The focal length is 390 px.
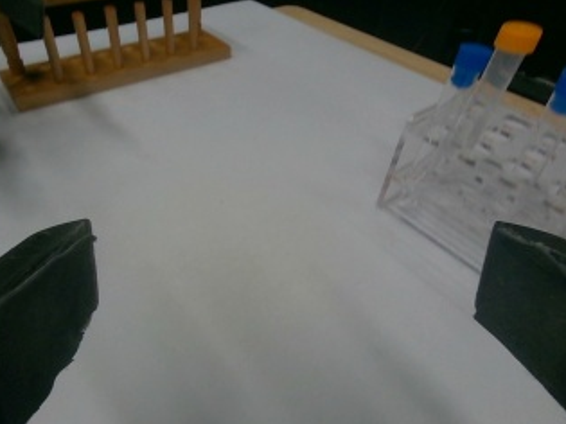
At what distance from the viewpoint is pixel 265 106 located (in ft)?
1.27

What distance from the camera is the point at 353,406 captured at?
0.619 feet

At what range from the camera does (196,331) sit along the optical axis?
0.678ft

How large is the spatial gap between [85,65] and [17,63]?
6.3 centimetres

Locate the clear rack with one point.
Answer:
[495, 185]

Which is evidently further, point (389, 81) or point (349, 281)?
point (389, 81)

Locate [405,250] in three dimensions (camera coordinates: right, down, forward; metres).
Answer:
(0.080, 0.025, 0.266)

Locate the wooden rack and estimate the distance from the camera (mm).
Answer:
(112, 58), 387 mm

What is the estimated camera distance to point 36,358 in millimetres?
62

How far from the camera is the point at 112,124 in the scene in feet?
1.12

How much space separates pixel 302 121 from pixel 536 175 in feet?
0.66

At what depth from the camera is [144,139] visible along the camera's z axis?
329 mm

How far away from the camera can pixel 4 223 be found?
245mm

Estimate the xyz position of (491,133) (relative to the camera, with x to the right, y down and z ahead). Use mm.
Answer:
(128, -48, 254)

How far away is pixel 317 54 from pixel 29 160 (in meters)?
0.35

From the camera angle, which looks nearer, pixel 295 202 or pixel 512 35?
pixel 512 35

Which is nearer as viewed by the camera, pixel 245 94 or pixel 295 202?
pixel 295 202

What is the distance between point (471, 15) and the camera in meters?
1.49
